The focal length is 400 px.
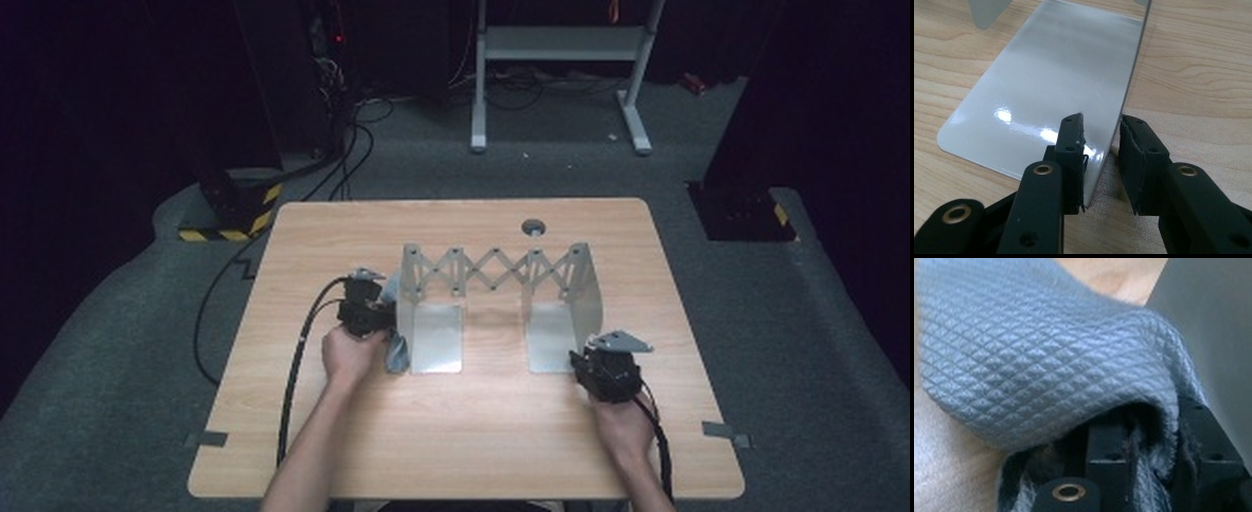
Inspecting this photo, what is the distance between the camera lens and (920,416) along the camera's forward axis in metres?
0.119

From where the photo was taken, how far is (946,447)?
11.6 cm

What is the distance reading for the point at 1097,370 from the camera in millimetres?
86

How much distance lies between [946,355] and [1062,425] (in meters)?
0.032

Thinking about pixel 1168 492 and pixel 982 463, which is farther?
pixel 982 463

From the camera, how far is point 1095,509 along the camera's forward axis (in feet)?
0.218

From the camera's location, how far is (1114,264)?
16.3 centimetres

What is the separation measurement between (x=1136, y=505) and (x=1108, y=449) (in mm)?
16

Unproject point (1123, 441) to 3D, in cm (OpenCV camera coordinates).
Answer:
(0.9, 1.2, 8.4)

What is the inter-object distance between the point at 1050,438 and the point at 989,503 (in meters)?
0.031

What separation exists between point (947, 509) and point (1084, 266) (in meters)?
0.102

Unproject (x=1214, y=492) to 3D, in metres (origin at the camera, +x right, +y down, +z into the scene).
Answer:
(0.025, 0.021, 0.074)

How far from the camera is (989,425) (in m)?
0.091

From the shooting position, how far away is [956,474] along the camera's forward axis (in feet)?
0.371

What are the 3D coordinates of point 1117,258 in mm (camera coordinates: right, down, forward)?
(14, -51, 165)

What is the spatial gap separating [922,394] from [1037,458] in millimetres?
48

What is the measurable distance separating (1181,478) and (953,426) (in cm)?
7.0

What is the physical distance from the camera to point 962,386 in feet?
0.297

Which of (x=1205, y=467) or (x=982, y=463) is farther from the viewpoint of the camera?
(x=982, y=463)

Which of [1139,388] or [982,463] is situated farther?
[982,463]

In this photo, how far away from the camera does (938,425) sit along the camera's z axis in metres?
0.119
